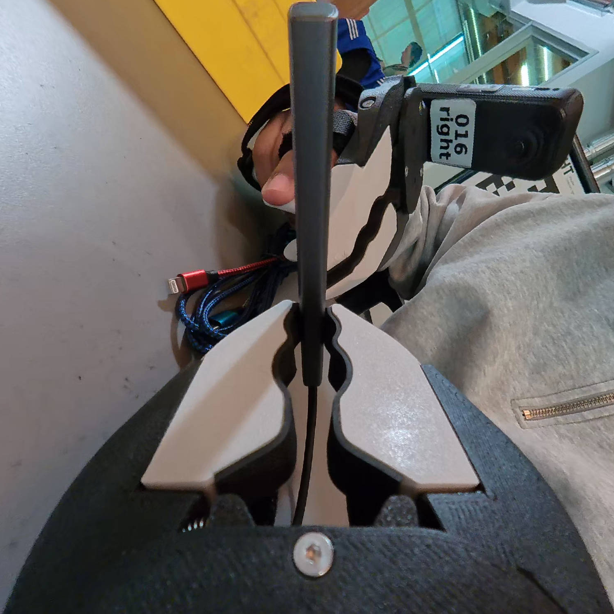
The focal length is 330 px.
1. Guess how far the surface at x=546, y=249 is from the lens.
About 0.30 metres.
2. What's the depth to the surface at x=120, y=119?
About 0.18 metres.
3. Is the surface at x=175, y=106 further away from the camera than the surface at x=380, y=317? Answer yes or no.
No.
